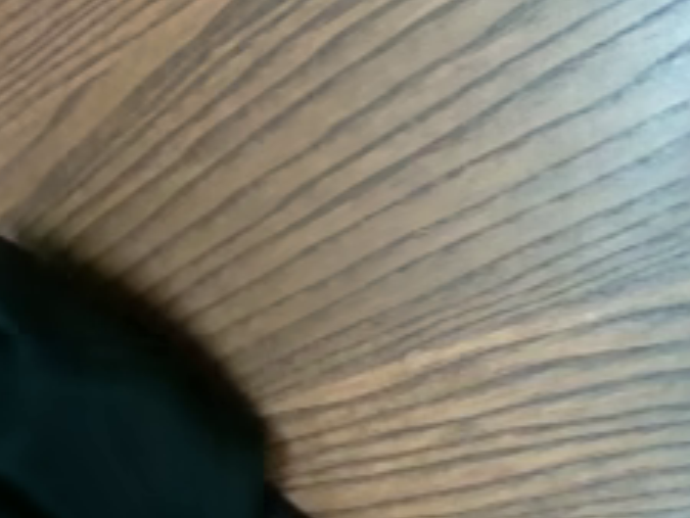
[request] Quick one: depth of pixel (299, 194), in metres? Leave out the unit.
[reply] 0.303
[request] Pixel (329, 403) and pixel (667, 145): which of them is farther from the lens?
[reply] pixel (329, 403)
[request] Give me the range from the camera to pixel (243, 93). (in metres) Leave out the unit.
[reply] 0.304
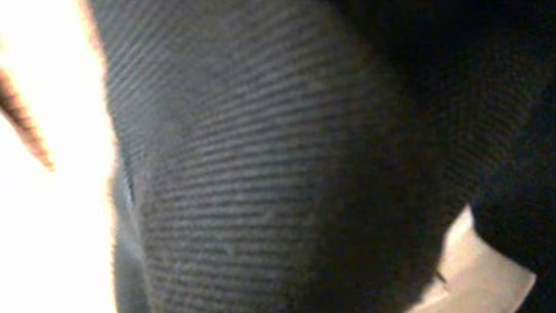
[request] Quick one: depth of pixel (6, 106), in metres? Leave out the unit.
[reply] 0.262
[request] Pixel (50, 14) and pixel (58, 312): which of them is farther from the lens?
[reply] pixel (58, 312)
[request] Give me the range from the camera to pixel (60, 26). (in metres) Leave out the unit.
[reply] 0.220
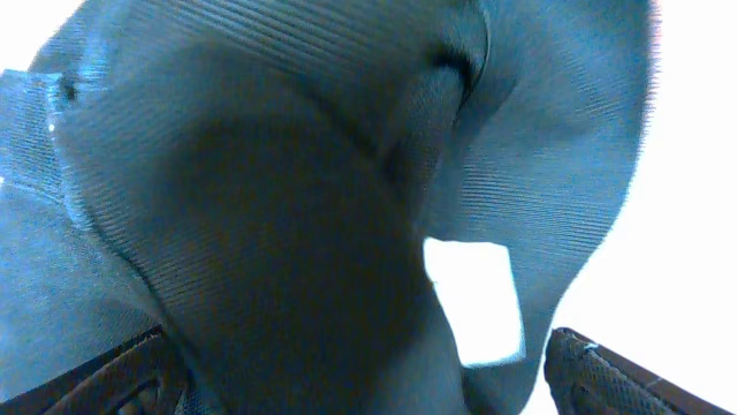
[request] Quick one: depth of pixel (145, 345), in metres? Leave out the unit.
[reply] 0.077
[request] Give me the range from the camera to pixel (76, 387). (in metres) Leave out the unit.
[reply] 0.061
